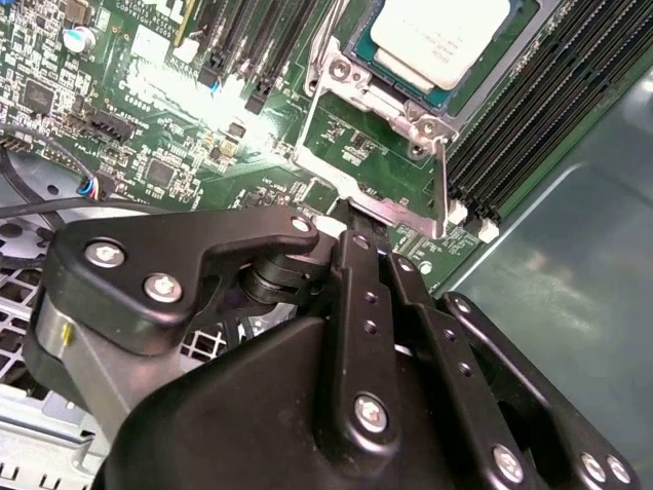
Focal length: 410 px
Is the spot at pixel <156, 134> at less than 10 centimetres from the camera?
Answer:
no
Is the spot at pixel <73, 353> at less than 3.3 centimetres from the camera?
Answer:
no
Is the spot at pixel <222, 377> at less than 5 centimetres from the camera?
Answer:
no
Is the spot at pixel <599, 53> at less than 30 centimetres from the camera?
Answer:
yes
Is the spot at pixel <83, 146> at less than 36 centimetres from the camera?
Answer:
yes
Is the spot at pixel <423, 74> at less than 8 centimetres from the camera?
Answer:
no
